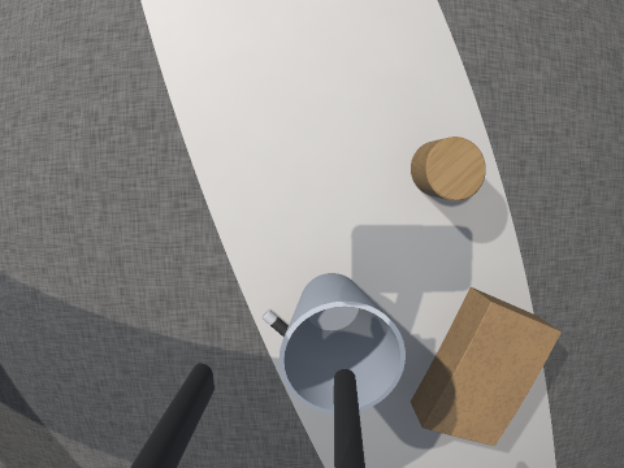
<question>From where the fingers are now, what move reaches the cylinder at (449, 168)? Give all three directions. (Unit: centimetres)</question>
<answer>10.2 centimeters right, 6.6 centimeters up, 17.3 centimeters forward</answer>
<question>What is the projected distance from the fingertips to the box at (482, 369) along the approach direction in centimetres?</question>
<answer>17.3 centimeters</answer>
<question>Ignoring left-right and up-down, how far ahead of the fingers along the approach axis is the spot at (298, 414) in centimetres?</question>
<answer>20.9 centimeters</answer>
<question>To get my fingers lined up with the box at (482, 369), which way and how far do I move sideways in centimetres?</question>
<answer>14.1 centimeters right</answer>
